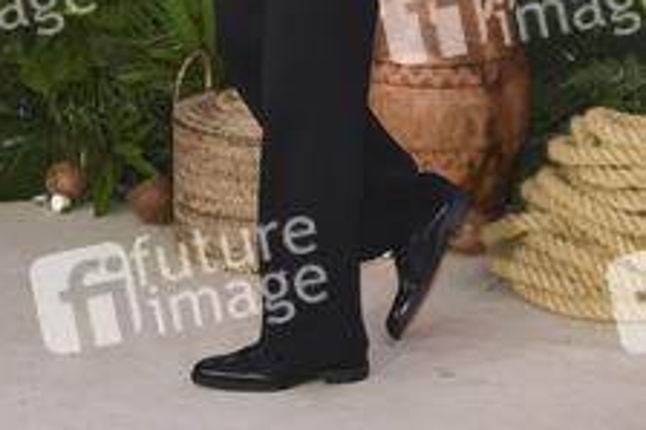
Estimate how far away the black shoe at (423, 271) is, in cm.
522.0
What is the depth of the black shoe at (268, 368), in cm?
505.0
